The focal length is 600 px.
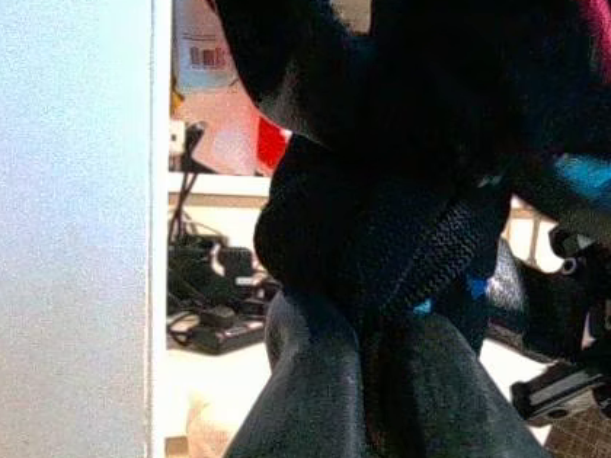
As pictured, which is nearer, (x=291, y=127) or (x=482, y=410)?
(x=482, y=410)

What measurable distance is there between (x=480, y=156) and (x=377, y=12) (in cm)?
2.8

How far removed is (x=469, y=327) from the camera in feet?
0.32

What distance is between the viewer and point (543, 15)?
74 mm

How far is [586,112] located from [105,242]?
0.27 m

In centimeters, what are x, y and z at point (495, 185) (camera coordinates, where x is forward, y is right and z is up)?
(9.9, 3.2, 0.7)

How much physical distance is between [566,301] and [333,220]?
9.4cm

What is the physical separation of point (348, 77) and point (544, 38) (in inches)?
1.16

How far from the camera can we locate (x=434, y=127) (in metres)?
0.10

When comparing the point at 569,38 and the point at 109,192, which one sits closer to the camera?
the point at 569,38

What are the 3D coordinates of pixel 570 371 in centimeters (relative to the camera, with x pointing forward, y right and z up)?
(16.2, 7.5, -4.0)

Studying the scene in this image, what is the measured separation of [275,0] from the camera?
0.306 ft

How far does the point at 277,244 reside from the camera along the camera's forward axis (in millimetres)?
110

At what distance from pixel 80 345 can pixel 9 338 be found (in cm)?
3.4

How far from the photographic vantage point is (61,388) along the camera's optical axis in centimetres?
31.0

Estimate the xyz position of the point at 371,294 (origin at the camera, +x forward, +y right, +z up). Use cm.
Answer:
(9.2, 1.0, -1.0)

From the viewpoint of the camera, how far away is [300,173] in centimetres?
11.2

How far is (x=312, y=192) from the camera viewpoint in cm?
10.8

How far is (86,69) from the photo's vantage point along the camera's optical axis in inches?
11.30

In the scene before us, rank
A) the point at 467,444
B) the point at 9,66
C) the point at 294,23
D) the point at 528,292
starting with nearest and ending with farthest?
the point at 467,444, the point at 294,23, the point at 528,292, the point at 9,66

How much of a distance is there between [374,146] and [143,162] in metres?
0.23

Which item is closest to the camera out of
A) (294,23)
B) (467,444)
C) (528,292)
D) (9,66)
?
(467,444)

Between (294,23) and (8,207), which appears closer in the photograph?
(294,23)
